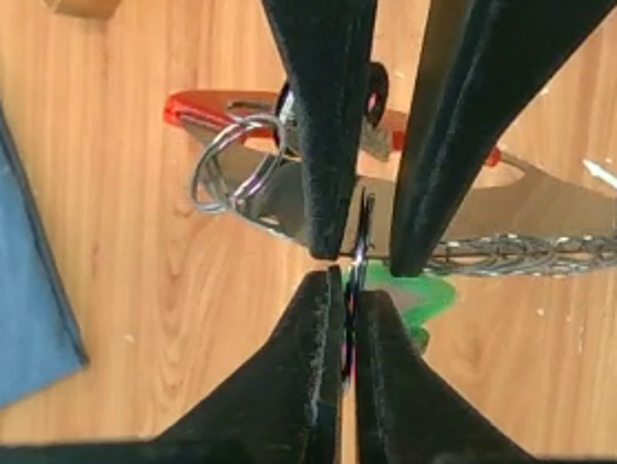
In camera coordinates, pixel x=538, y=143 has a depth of 42.2 centimeters.
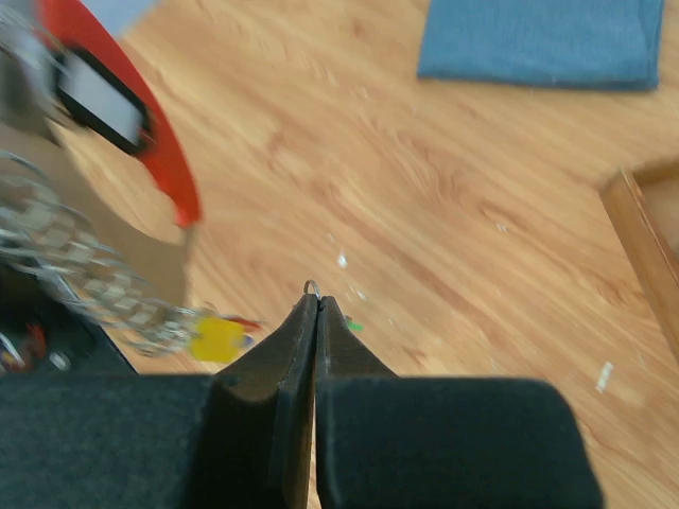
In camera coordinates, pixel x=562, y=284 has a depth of 37.6 centimeters.
